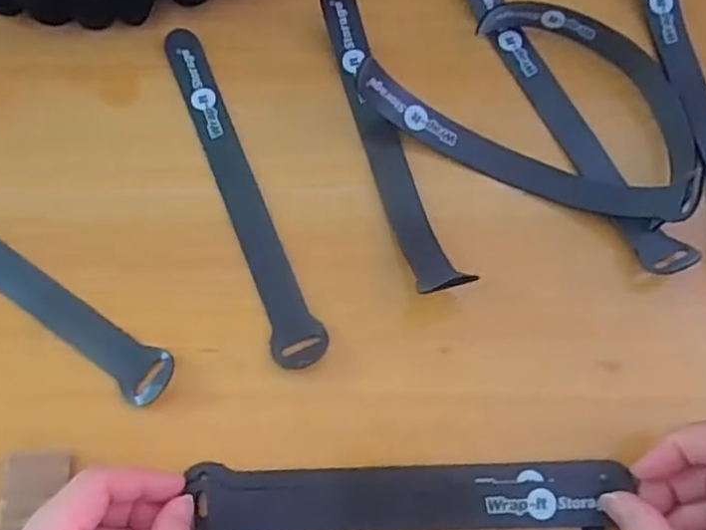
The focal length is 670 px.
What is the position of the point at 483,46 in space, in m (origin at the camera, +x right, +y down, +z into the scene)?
(0.076, -0.128, 0.394)

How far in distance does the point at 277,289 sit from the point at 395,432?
90 mm

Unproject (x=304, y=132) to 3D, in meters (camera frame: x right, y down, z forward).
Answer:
(-0.027, -0.073, 0.369)

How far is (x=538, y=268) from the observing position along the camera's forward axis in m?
0.335

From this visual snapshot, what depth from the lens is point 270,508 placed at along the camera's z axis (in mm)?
295

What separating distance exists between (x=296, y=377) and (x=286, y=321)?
0.028m

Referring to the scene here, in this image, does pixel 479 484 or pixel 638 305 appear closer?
pixel 479 484

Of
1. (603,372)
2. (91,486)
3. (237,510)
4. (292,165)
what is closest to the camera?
(91,486)

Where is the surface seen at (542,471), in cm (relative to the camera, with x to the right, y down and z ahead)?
(8.5, 9.3, 29.9)

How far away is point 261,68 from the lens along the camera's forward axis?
38.4 cm

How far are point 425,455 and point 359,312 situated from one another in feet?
0.241

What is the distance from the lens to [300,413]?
0.308 m

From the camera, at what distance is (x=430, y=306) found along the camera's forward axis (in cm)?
32.5

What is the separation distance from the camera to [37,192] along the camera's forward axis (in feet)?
1.201

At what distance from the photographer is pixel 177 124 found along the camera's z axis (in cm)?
39.2

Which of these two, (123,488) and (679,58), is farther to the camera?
(679,58)

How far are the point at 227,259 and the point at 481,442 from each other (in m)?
0.152

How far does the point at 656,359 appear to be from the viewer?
1.065ft

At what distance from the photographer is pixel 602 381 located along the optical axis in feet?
1.050

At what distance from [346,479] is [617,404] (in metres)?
0.132

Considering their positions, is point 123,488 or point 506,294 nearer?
point 123,488

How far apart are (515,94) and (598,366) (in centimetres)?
16.0

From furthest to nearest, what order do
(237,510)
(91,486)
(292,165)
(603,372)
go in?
1. (292,165)
2. (603,372)
3. (237,510)
4. (91,486)
